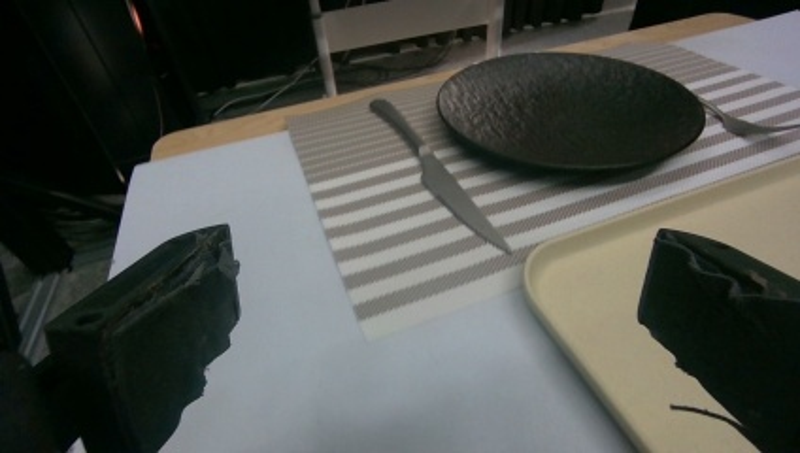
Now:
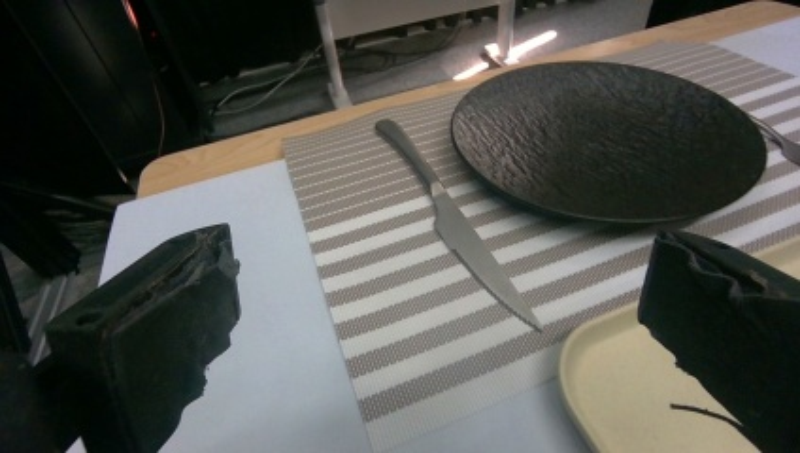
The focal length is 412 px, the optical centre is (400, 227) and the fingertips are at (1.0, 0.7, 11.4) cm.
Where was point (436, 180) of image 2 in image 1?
[423, 144]
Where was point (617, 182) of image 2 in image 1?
[582, 144]
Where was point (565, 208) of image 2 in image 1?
[535, 160]
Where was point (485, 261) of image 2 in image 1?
[465, 204]
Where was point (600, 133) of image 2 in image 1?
[569, 108]
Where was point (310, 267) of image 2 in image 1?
[311, 210]
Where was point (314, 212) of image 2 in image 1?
[314, 170]
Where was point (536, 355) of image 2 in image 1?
[506, 271]
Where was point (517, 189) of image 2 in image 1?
[494, 147]
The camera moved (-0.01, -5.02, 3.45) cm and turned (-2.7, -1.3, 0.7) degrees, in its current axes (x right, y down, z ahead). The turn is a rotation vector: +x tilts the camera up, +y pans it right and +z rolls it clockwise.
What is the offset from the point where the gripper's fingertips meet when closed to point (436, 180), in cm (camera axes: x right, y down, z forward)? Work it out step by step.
Match in image 1: (423, 144)
Lens distortion: small
With the camera's turn undone = (423, 144) rotated by (2.7, 1.3, -0.7) degrees = (432, 123)
Shift in y = 123 − 180 = -57 px
Pixels from centre = 123 − 227 = -104 px
Depth = (focal length × move down − pixels from centre × move ahead) / shift = (412 × (-5.02) − (-104) × 3.45) / (-57) = (-2068.24 − (-358.8)) / (-57) = -1709.44 / (-57) = 30.0 cm
Right of the camera = (x − centre x) × depth / focal length = (436 − 400) × 30.0 / 412 = 2.6 cm
Down from the camera = (y − centre y) × depth / focal length = (180 − 227) × 30.0 / 412 = -3.4 cm
Offset = (right, down, depth) − fingertips = (2.6, -3.4, 30.0) − (1.0, 0.7, 11.4) = (1.6, -4.1, 18.6) cm
Between the fingers? no
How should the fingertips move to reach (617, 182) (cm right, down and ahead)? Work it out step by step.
Match in image 1: (582, 144)
Lens distortion: small
With the camera's turn undone = (582, 144) rotated by (2.7, 1.3, -0.7) degrees = (594, 120)
Shift in y = 120 − 182 = -62 px
Pixels from centre = 120 − 227 = -107 px
Depth = (focal length × move down − pixels from centre × move ahead) / shift = (412 × (-5.02) − (-107) × 3.45) / (-62) = (-2068.24 − (-369.15)) / (-62) = -1699.09 / (-62) = 27.4 cm
Right of the camera ≈ 14.6 cm
Down from the camera ≈ -3.0 cm
Offset = (right, down, depth) − fingertips = (14.6, -3.0, 27.4) − (1.0, 0.7, 11.4) = (13.6, -3.7, 16.0) cm
Between the fingers? no
